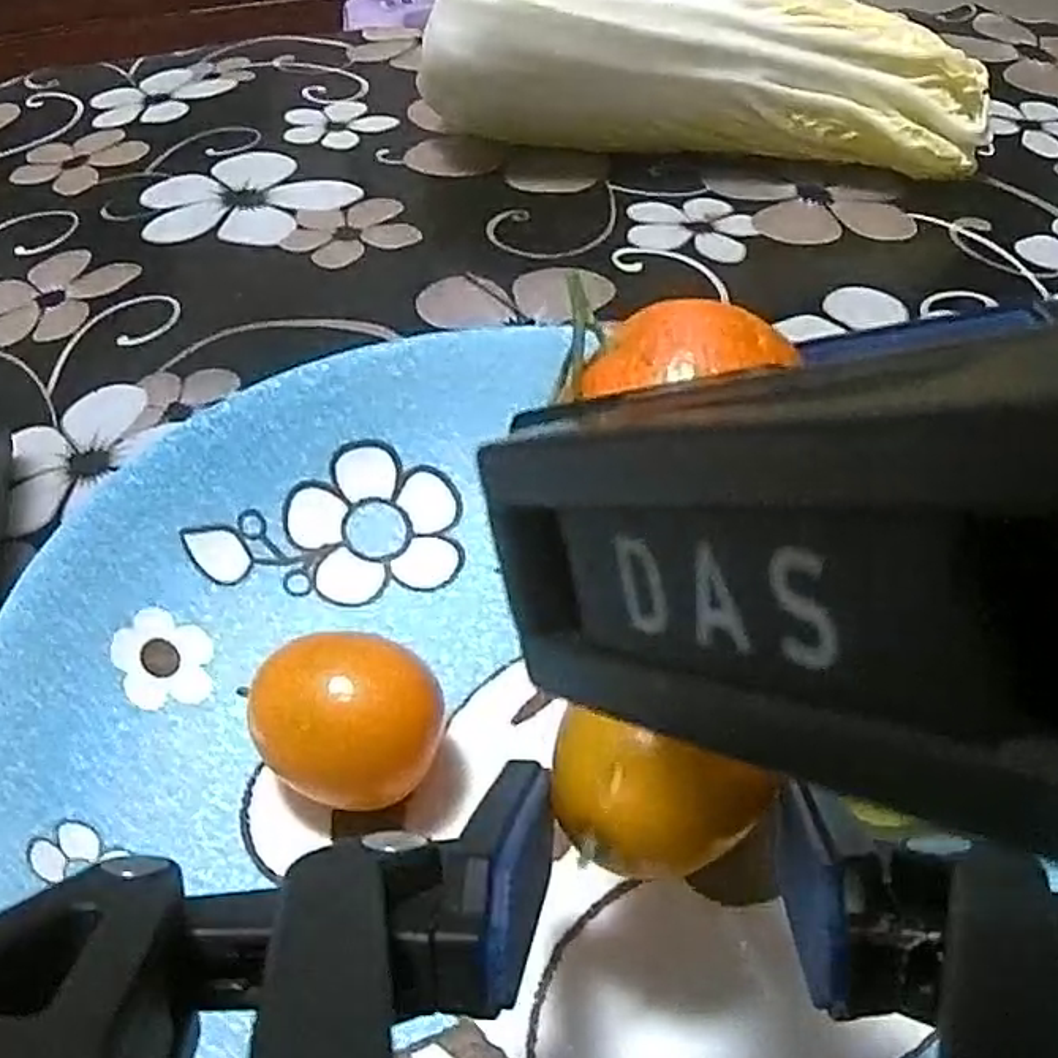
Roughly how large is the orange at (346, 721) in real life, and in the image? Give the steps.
Real size ~ 3.0 cm
Edges: (346, 633), (346, 810)
Apparent size = 810 - 633 = 177 px
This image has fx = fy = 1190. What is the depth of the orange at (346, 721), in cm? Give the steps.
Distance from the camera = focal length * real size / apparent size = 1190 * 3.0 / 177 = 20.2 cm
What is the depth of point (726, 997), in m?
0.18
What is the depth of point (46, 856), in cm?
17.2
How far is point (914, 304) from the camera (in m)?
0.35
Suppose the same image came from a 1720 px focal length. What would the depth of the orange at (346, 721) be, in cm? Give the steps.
Distance from the camera = focal length * real size / apparent size = 1720 * 3.0 / 177 = 29.2 cm
